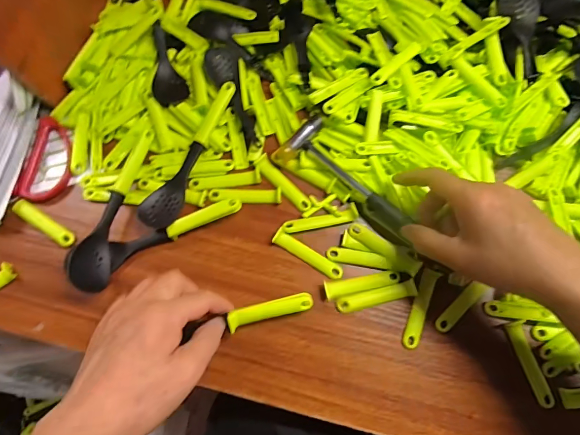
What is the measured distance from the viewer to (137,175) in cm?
37.8

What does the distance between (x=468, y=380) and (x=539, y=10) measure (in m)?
0.39

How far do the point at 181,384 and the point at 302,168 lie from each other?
22.9 centimetres

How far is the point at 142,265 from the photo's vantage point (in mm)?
354

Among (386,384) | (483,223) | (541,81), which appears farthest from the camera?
(541,81)

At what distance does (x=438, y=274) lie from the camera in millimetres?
342

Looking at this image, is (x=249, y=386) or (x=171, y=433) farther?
(x=171, y=433)

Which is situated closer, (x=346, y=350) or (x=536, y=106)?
(x=346, y=350)

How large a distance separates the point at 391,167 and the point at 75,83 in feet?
1.20

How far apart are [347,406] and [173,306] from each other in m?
0.18

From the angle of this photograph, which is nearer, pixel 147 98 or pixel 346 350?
pixel 346 350

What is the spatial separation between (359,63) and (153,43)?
0.807 feet

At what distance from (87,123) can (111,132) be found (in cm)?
2.9

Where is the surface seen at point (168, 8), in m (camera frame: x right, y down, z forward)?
(-0.152, -0.262, 0.444)

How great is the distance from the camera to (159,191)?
370 mm

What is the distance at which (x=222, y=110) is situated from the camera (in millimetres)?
390

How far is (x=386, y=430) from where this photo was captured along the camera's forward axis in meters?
0.31

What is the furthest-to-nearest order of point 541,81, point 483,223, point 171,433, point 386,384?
point 171,433
point 541,81
point 386,384
point 483,223

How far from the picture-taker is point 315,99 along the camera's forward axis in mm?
386

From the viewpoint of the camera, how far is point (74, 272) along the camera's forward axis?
1.034 ft

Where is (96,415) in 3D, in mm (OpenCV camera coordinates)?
(-121, 124, 222)

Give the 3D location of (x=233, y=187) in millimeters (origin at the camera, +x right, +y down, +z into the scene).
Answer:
(-60, -32, 379)

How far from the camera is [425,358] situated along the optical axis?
0.33 metres
